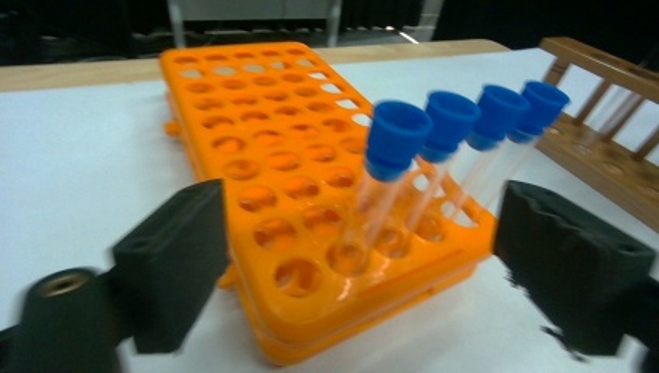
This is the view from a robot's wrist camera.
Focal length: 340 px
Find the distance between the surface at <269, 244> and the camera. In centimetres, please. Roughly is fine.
around 14 cm

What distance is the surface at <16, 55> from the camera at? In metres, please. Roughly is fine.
around 1.23 m

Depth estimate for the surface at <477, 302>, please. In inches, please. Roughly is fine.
around 7 in

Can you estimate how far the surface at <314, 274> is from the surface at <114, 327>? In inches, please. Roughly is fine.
around 3 in

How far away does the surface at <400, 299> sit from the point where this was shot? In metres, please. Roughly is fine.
around 0.14 m

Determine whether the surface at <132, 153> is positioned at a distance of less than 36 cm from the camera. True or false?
true

